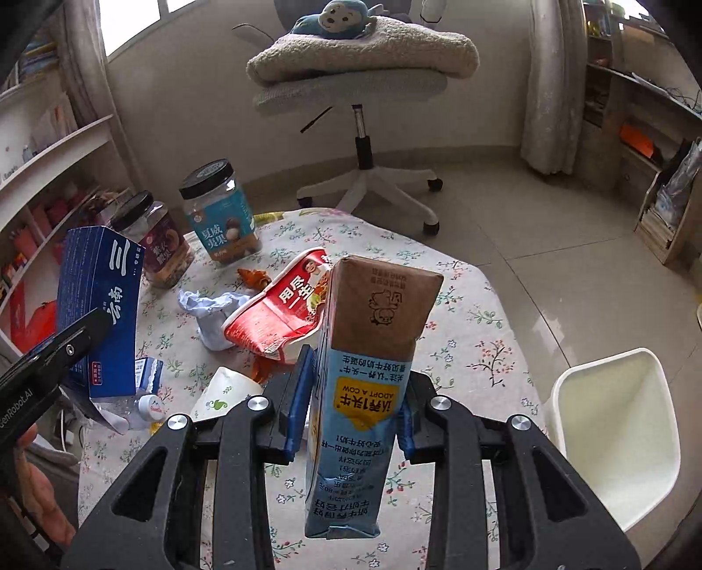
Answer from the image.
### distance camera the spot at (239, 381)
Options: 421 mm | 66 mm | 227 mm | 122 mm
227 mm

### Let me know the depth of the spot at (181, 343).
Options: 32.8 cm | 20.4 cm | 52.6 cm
32.8 cm

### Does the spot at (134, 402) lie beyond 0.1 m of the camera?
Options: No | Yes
Yes

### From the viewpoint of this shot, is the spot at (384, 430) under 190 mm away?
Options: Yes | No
Yes

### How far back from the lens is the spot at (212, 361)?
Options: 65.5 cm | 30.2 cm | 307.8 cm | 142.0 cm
30.2 cm

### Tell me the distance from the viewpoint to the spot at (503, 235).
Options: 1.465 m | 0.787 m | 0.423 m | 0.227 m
0.787 m

